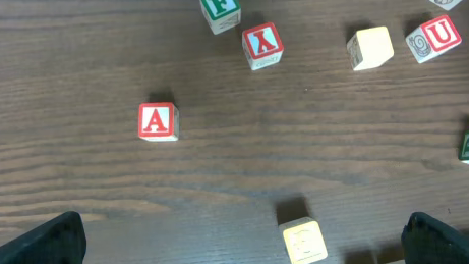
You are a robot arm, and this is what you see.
If the camera swivels sideways, in which direction, left or right, does the red-lettered cube at pixel 159,125 get centred before it is lost?
=> left
If the gripper moved left, as seen from its wrist camera, would that carry it toward the red-lettered cube at pixel 159,125?
=> yes
